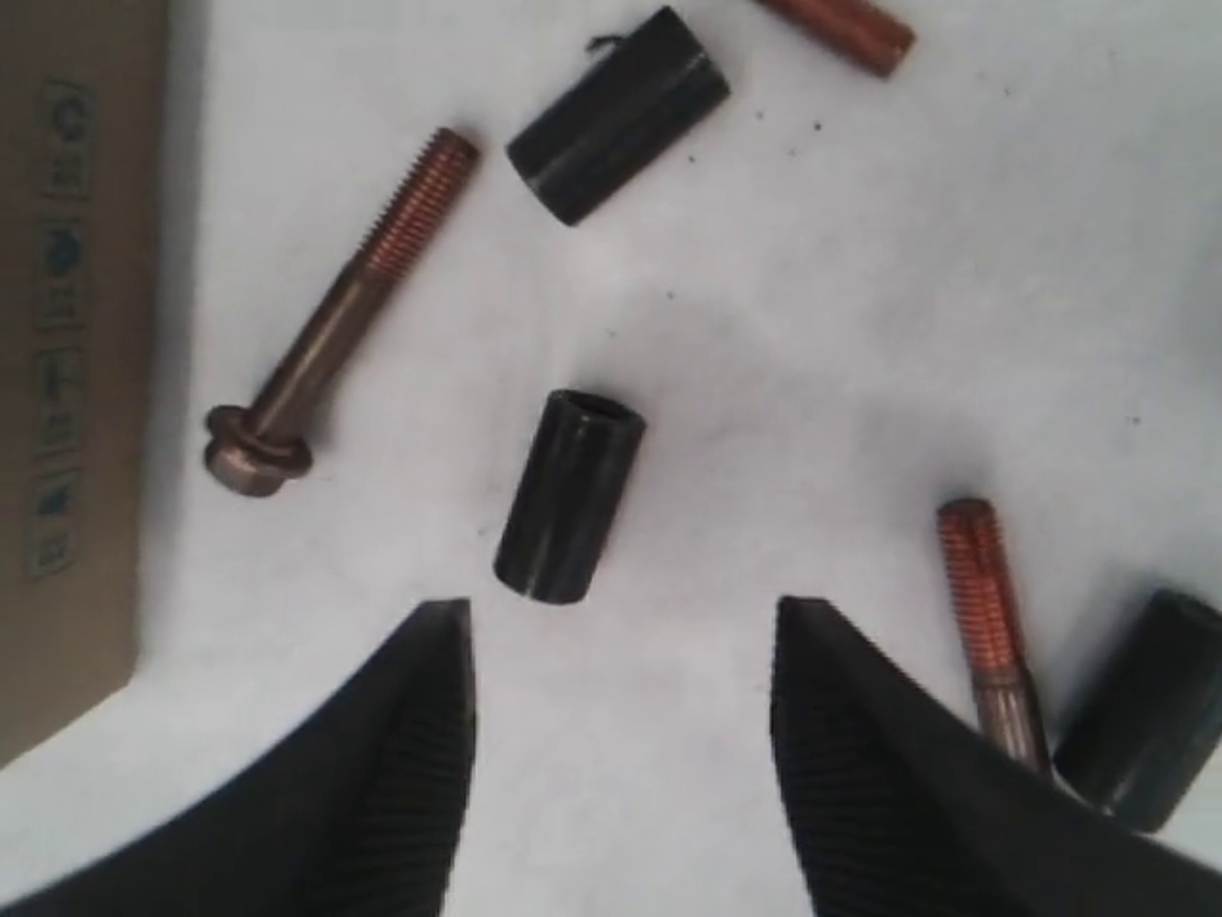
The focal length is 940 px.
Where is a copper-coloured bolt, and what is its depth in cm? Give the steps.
Location: (256, 449)
Edges: (224, 485), (467, 183)
Size in pixels = √((467 − 224)² + (485 − 183)²) = 388 px
True size ≈ 6.6 cm
Distance = focal length × true size ÷ size in pixels = 940 × 6.6 ÷ 388 = 16.0 cm
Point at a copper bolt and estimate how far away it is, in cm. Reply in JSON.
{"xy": [884, 39], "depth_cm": 14.2}
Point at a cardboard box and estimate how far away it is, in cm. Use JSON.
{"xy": [83, 62], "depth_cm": 15.2}
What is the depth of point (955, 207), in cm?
15.1
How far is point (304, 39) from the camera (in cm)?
16.7
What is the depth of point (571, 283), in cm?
16.4
